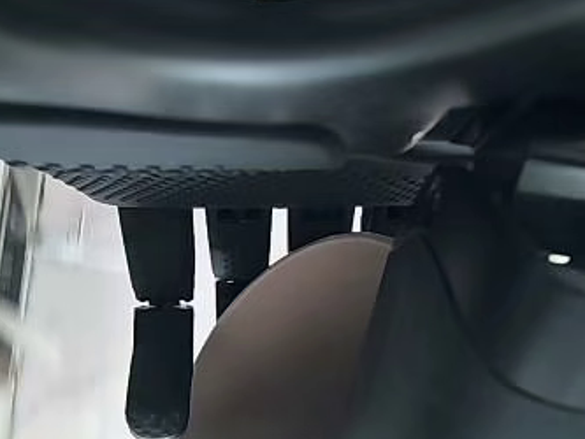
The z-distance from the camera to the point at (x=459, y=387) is 5.3cm.
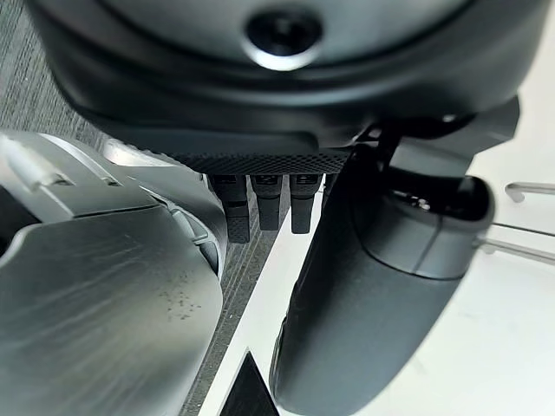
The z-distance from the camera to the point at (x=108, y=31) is 4.1cm.
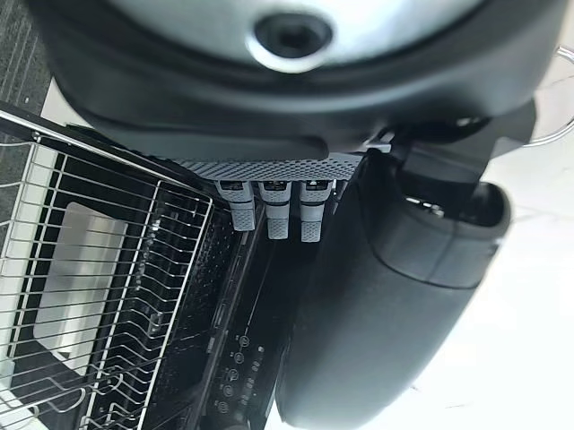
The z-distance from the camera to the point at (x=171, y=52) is 4.4cm.
